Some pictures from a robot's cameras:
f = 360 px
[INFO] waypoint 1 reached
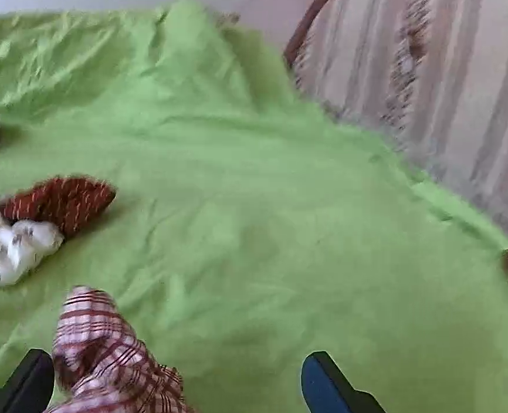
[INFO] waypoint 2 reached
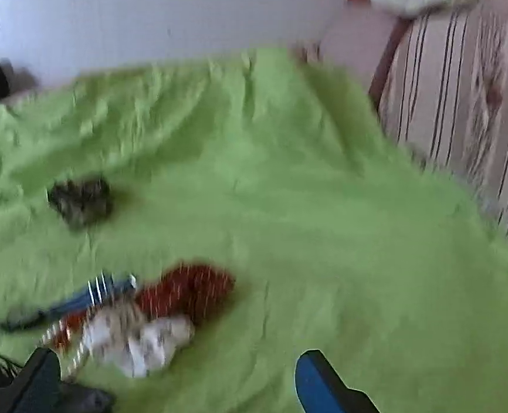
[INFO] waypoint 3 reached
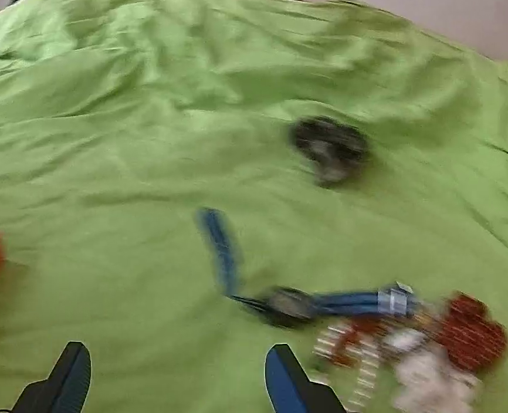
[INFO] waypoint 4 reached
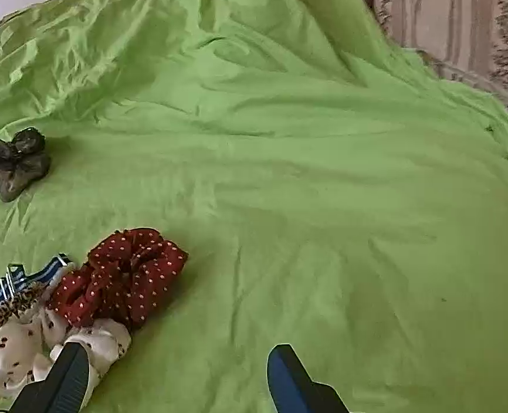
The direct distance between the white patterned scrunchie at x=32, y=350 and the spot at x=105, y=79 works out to 14 inches.
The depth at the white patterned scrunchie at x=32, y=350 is 6 inches.
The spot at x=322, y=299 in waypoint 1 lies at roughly 9 inches from the camera.
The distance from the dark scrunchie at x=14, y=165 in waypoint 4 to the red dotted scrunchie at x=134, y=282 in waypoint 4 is 10 inches.
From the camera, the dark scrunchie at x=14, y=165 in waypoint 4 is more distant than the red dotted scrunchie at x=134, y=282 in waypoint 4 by 5 inches.
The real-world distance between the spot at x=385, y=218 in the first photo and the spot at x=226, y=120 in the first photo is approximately 9 inches.
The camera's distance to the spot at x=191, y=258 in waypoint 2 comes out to 16 inches.
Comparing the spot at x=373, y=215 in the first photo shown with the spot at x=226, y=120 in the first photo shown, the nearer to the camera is the spot at x=373, y=215 in the first photo shown.
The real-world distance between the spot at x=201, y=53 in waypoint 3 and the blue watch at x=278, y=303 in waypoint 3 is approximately 15 inches.
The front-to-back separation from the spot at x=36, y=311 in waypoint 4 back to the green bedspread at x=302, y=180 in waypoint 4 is 5 inches.
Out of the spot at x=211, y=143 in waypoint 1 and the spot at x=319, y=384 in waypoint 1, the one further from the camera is the spot at x=211, y=143 in waypoint 1.
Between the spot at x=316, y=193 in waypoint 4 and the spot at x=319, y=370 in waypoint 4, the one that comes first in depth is the spot at x=319, y=370 in waypoint 4.
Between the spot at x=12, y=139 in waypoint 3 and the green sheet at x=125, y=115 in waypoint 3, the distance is 6 inches.
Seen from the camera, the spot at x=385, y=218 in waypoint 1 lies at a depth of 14 inches.
